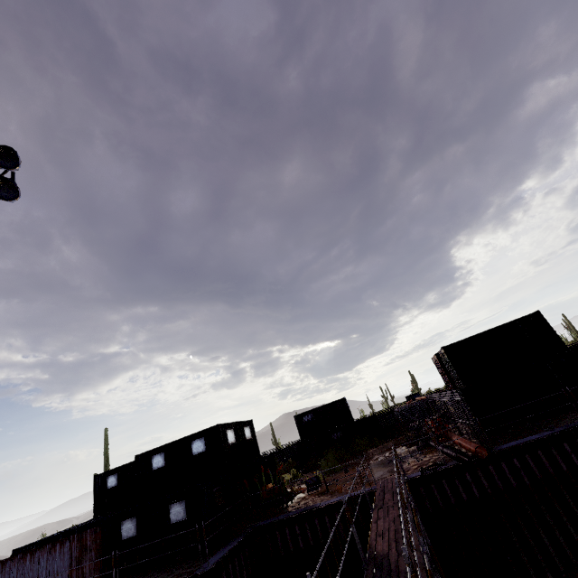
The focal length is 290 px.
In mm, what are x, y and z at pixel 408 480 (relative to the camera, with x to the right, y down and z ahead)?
(5344, 8571, 12906)

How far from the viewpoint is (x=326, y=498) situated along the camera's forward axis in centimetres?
1479

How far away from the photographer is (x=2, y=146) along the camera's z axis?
705 centimetres

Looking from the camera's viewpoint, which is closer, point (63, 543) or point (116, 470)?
point (63, 543)

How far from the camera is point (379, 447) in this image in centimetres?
2631

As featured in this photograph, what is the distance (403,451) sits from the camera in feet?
66.3

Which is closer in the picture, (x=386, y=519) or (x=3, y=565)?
(x=386, y=519)

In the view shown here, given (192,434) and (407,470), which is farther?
(192,434)

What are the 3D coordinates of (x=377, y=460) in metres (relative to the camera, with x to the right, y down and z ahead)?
(6.53, 12.70, 21.44)

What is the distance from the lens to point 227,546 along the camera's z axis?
12641mm

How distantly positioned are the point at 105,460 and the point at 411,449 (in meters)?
28.7

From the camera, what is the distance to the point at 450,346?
743 inches

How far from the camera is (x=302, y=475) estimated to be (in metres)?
25.9

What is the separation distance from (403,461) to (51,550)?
63.6 ft

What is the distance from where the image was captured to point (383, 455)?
2183 centimetres

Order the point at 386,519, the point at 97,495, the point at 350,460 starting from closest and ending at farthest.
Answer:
the point at 386,519 < the point at 97,495 < the point at 350,460

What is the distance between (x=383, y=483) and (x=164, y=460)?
12670 mm

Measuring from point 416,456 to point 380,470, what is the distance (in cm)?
229

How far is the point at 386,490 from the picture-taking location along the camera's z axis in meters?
12.4

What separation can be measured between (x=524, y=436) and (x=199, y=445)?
16.8 metres

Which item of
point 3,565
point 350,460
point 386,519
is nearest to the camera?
point 386,519

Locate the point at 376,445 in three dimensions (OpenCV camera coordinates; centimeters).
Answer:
(831, 1494, 2755)

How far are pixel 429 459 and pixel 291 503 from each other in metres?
7.96
